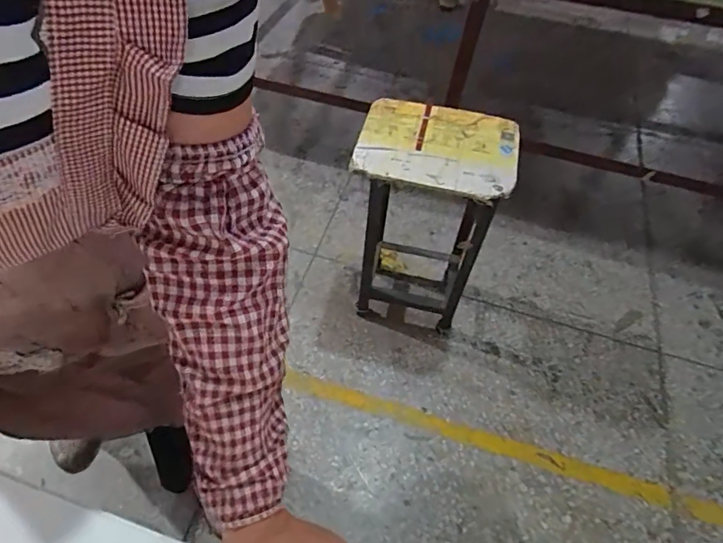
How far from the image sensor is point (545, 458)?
114.7 cm

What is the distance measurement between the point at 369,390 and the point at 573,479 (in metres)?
0.518

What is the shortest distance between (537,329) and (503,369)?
180 millimetres

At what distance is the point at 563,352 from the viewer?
53.57 inches

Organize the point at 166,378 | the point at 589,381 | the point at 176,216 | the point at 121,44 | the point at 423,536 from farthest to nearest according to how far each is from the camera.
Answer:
the point at 589,381 > the point at 423,536 > the point at 166,378 > the point at 176,216 > the point at 121,44

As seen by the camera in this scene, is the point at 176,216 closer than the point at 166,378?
Yes

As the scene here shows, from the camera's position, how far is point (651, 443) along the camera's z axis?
1191mm

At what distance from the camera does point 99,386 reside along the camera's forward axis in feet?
1.900

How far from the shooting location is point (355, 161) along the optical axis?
89.4cm

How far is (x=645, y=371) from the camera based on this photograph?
1320 millimetres

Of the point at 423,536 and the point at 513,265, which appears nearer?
the point at 423,536

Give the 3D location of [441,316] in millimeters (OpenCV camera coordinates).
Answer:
(225, 129, 1333)

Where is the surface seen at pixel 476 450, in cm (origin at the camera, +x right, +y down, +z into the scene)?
(27.8, 43.4, 114.6)

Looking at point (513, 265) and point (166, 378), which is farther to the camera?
point (513, 265)

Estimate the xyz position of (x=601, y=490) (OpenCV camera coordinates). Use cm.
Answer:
(55.8, 51.1, 111.4)

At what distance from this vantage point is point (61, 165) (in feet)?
0.717

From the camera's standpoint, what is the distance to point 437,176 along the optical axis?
895 mm

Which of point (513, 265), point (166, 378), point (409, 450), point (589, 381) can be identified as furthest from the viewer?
point (513, 265)

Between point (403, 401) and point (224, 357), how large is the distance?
951 millimetres

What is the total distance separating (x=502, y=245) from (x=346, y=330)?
61.8cm

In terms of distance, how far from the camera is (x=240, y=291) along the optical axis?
0.311 m

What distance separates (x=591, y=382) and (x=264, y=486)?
1.212 meters

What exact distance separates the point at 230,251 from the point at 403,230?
4.487ft
